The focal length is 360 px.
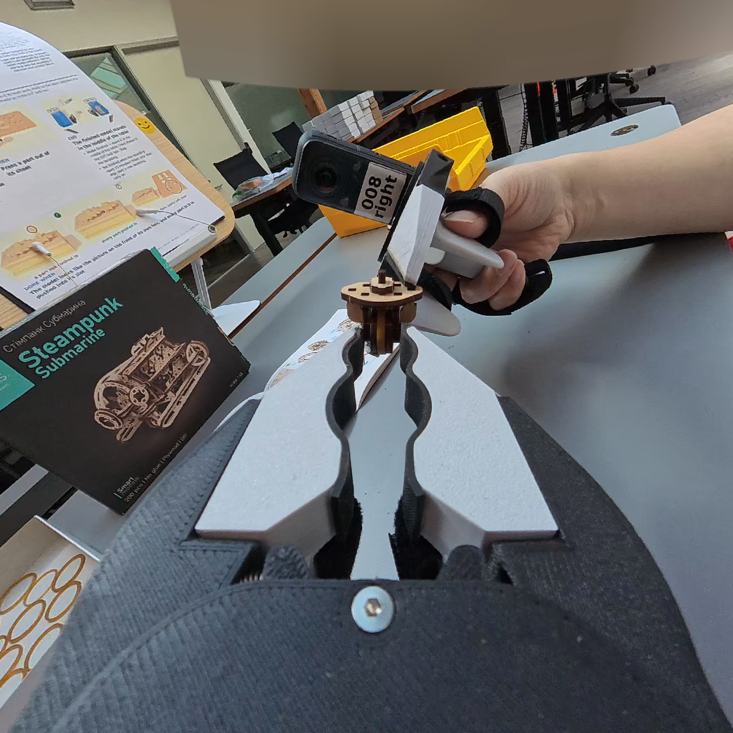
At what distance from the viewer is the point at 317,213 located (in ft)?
14.55

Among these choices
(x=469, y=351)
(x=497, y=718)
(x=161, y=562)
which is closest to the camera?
(x=497, y=718)

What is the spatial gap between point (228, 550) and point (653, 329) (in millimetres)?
288

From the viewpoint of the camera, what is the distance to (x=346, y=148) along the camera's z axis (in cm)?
24.2

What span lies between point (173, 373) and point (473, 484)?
0.38 metres

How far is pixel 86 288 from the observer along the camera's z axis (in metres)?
0.32

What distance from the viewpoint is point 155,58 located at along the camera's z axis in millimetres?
4195

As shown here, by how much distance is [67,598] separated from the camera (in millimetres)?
292

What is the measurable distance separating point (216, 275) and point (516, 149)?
12.668 ft

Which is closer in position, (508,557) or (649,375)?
(508,557)

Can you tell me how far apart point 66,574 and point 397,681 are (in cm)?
39.3

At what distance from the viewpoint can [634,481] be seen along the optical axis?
0.17 meters

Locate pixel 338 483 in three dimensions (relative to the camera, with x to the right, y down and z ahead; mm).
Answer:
(-6, 24, 74)

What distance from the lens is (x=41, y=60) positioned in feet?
1.57

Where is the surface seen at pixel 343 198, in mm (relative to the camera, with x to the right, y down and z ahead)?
(-16, -125, 264)

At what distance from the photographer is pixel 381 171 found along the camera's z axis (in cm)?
25.3

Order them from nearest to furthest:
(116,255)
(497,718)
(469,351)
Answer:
1. (497,718)
2. (469,351)
3. (116,255)

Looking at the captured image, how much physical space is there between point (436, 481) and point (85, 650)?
0.196 feet

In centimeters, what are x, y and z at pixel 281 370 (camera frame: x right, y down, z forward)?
(-9.5, 0.3, 40.7)

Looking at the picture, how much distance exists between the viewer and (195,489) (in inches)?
2.91

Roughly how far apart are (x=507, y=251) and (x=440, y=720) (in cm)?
23.4

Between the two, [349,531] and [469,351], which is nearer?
[349,531]
